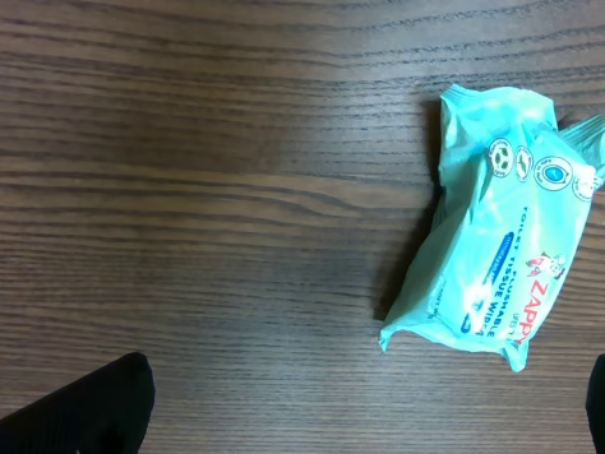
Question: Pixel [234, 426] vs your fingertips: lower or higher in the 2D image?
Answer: Lower

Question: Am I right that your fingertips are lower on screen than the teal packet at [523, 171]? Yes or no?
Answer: Yes

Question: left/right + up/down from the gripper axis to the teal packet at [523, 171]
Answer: 6.3 cm to the right, 2.3 cm up

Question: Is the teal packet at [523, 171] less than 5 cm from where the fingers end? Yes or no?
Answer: No

